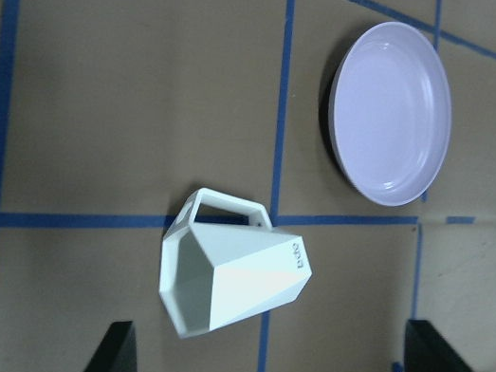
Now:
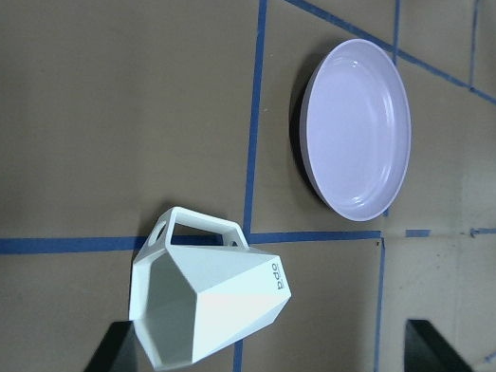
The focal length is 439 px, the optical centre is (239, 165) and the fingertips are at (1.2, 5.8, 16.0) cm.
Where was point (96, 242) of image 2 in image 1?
[129, 219]
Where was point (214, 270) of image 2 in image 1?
[234, 247]
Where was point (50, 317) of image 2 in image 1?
[89, 284]
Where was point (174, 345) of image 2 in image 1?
[197, 315]
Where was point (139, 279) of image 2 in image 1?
[169, 254]
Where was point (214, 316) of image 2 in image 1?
[229, 287]
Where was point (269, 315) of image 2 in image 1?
[290, 292]
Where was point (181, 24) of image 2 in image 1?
[209, 16]
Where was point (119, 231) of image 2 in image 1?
[151, 209]
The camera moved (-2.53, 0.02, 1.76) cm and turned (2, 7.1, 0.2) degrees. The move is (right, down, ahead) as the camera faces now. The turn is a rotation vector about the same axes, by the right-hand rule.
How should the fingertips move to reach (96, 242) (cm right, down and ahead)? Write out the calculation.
Same point in image 1: (129, 219)
Lens distortion: small
With the camera's turn undone = (129, 219) rotated by (-2, -7.1, -0.2) degrees = (69, 238)
Disparity in x = 69 - 96 = -27 px
Pixels from centre = 69 - 239 = -170 px
Depth = (focal length * move right - pixels from centre * move ahead) / disparity = (439 * (-2.53) - (-170) * 1.76) / (-27) = (-1110.67 - (-299.2)) / (-27) = -811.47 / (-27) = 30.1 cm
Right of the camera = (x - centre x) * depth / focal length = (96 - 239) * 30.1 / 439 = -9.8 cm
Down from the camera = (y - centre y) * depth / focal length = (242 - 165) * 30.1 / 439 = 5.3 cm
Offset = (right, down, depth) - fingertips = (-9.8, 5.3, 30.1) - (1.2, 5.8, 16.0) = (-11.0, -0.5, 14.1) cm
Between the fingers? no
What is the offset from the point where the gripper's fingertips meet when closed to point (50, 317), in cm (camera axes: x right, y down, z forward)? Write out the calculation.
Same point in image 1: (89, 284)
Lens distortion: small
With the camera's turn undone = (89, 284) rotated by (-2, -7.1, -0.2) degrees = (24, 308)
Disparity in x = 24 - 50 = -26 px
Pixels from centre = 24 - 239 = -215 px
Depth = (focal length * move right - pixels from centre * move ahead) / disparity = (439 * (-2.53) - (-215) * 1.76) / (-26) = (-1110.67 - (-378.4)) / (-26) = -732.27 / (-26) = 28.2 cm
Right of the camera = (x - centre x) * depth / focal length = (50 - 239) * 28.2 / 439 = -12.1 cm
Down from the camera = (y - centre y) * depth / focal length = (317 - 165) * 28.2 / 439 = 9.8 cm
Offset = (right, down, depth) - fingertips = (-12.1, 9.8, 28.2) - (1.2, 5.8, 16.0) = (-13.3, 4.0, 12.2) cm
Between the fingers? no
